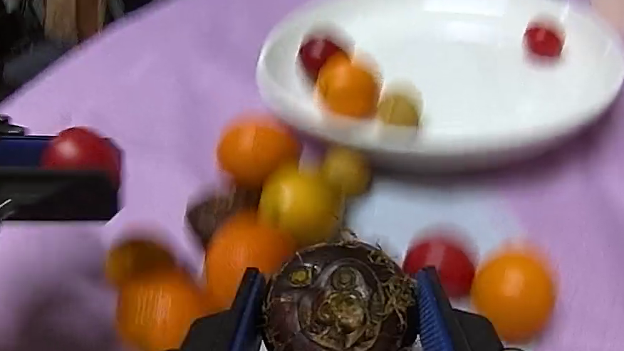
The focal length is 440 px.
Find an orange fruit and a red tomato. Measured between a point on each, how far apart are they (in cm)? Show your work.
Orange fruit: at (256, 144), depth: about 21.8 cm
Red tomato: at (78, 148), depth: about 12.9 cm
Gap across the image: about 4.6 cm
Depth gap = 21.8 - 12.9 = 8.9 cm
Straight-line distance = sqrt(gap across the image^2 + depth gap^2) = sqrt(4.6^2 + 8.9^2) = 10.0 cm
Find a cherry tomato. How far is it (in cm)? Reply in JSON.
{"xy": [541, 38], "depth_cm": 28.4}
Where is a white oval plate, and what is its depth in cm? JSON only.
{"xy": [442, 35], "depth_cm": 35.0}
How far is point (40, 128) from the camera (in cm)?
34.4
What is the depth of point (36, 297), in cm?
19.7
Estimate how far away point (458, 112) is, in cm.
26.5
